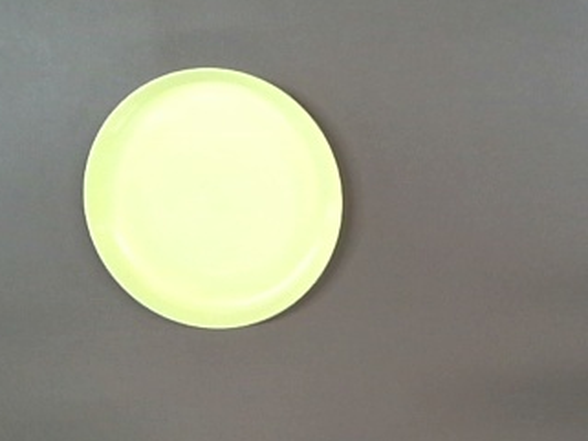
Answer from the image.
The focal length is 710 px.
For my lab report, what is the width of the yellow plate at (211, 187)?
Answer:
approx. 18.3 cm
